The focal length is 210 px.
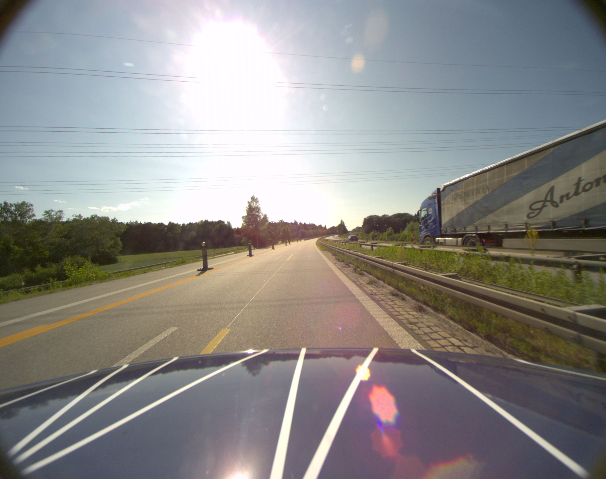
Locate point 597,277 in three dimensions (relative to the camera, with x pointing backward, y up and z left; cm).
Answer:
(-264, -44, -364)

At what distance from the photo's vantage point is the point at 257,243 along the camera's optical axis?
190ft

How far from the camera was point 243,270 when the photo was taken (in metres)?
11.8

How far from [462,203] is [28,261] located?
10311 centimetres

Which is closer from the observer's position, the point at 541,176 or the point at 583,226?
the point at 583,226

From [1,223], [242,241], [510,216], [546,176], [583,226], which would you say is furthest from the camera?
[1,223]

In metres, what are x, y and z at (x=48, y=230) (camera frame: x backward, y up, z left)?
(-75.03, 3.91, 90.24)

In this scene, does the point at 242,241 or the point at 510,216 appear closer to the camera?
the point at 510,216

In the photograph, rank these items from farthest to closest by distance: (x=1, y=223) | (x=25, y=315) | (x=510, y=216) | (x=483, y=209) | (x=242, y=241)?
(x=1, y=223) → (x=242, y=241) → (x=483, y=209) → (x=510, y=216) → (x=25, y=315)

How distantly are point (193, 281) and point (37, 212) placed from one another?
107018 millimetres

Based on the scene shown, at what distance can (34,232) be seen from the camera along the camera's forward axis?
68.8m

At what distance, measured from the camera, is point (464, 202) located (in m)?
10.9

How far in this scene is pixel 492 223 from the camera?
29.3ft

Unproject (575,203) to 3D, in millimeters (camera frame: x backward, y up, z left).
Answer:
(-6219, 1128, -7928)

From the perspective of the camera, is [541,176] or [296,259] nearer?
[541,176]

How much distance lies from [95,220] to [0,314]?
9075cm

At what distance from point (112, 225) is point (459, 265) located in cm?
9667

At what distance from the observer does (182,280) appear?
9.37 meters

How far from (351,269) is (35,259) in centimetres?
9647

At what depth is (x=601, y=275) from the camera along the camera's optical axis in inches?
104

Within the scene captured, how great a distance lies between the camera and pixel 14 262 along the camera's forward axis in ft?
200

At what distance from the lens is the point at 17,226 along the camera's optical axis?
227ft

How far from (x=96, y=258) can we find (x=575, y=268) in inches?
3861
